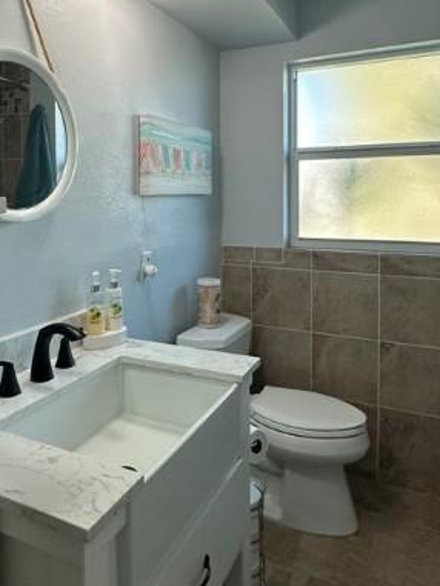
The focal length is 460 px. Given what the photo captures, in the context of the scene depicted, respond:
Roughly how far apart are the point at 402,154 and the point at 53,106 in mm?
1679

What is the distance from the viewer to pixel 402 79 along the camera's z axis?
2171mm

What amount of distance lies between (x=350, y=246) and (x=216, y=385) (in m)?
1.33

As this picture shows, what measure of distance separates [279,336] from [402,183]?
0.96 m

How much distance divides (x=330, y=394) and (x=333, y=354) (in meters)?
0.20

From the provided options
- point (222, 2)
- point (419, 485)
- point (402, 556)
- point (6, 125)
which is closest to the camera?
point (6, 125)

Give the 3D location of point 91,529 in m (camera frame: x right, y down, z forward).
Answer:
(-0.19, 0.33, 0.74)

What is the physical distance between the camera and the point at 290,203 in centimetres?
245

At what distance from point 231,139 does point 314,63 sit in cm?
56

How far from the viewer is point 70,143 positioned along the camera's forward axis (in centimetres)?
132

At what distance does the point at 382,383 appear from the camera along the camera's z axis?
7.82ft

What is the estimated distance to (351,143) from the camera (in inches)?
90.6

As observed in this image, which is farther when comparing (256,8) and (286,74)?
(286,74)

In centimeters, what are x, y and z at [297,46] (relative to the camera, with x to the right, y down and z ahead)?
(39, -126, 221)

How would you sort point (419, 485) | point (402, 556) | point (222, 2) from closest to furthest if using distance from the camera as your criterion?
point (222, 2), point (402, 556), point (419, 485)

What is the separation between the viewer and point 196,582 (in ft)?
3.84

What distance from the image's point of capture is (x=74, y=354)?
1.45 metres

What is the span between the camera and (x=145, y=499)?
3.02 feet

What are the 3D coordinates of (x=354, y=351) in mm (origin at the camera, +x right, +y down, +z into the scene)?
(625, 239, 2400)

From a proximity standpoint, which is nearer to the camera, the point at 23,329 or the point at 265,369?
the point at 23,329

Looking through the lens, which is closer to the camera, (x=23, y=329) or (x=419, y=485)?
(x=23, y=329)

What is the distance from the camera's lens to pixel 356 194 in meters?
2.35

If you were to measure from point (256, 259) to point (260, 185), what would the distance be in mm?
390
